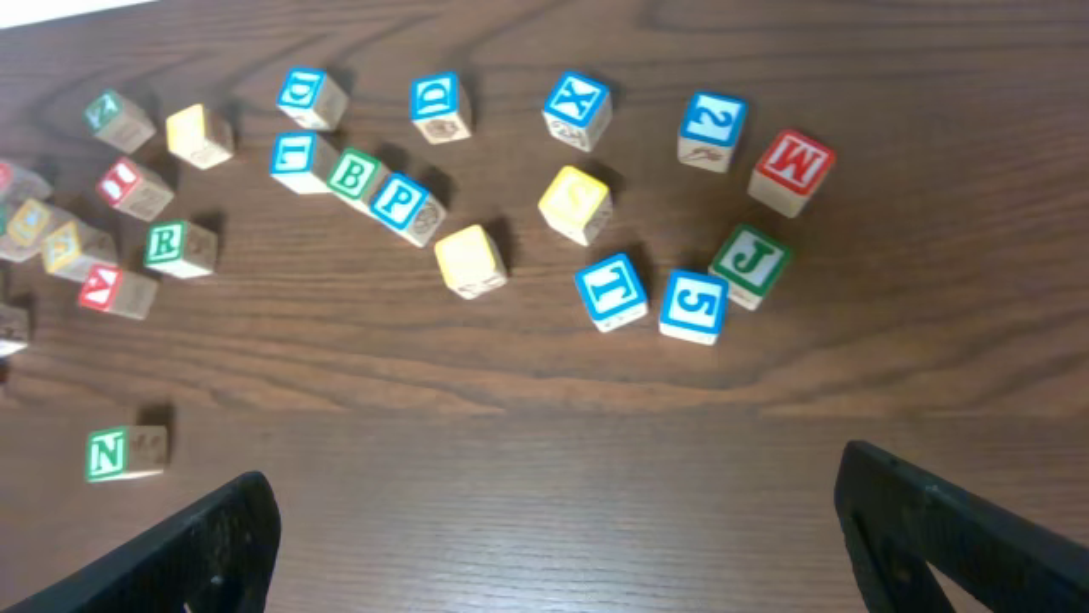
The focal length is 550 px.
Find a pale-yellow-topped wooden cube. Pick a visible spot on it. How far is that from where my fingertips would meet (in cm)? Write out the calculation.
Where the fingertips would meet: at (537, 506), depth ≈ 9.5 cm
Pale-yellow-topped wooden cube: at (575, 203), depth ≈ 31.0 cm
Ahead = object depth - fingertip depth = 31.0 - 9.5 = 21.5 cm
Right of the fingertips ≈ 2.1 cm
Down from the fingertips ≈ -9.1 cm
Total distance = √(ahead² + right² + down²) = √(21.5² + 2.1² + (-9.1)²) = 23.4 cm
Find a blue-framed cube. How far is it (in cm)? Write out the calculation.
Location: (581, 101)
Edges: (549, 96), (607, 125)
Size in the image = √((607 - 549)² + (125 - 96)²) = 65 px
Physical size ≈ 4.0 cm
Depth = focal length × physical size / size in the image = 550 × 4.0 / 65 = 33.8 cm
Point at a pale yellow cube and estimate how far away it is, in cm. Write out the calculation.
Location: (198, 130)
Edges: (171, 149), (229, 124)
Size in the image = √((229 - 171)² + (149 - 124)²) = 63 px
Physical size ≈ 4.4 cm
Depth = focal length × physical size / size in the image = 550 × 4.4 / 63 = 38.4 cm
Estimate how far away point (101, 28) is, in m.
0.485
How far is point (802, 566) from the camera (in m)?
0.270
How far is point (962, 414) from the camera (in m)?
0.270
